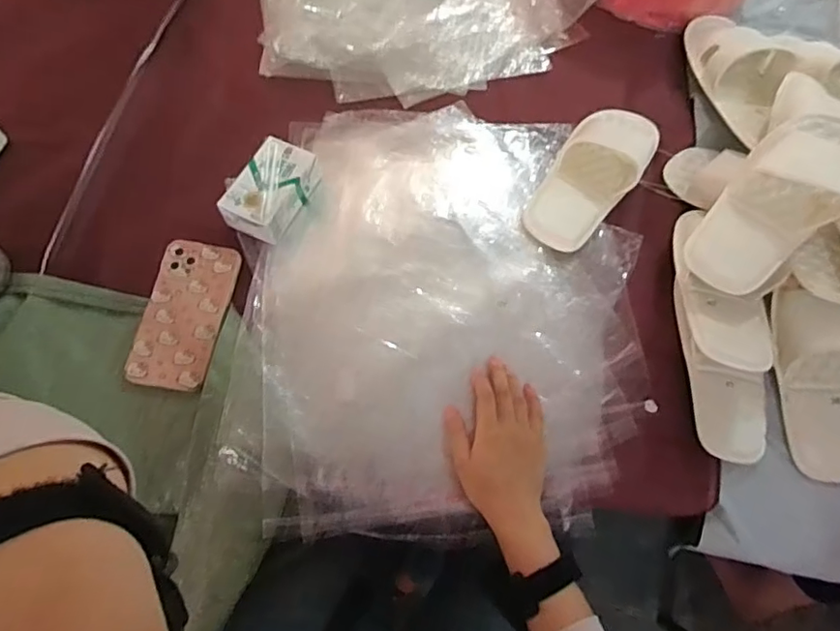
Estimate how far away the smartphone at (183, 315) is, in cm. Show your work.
Edge pixels: (207, 244), (158, 388)
Actual size parallel to the image plane ≈ 16.2 cm
Size in pixels = √((207 − 158)² + (388 − 244)²) = 152 px
Focal length ≈ 560 px
Depth = focal length × actual size / size in pixels = 560 × 16.2 / 152 = 59.7 cm
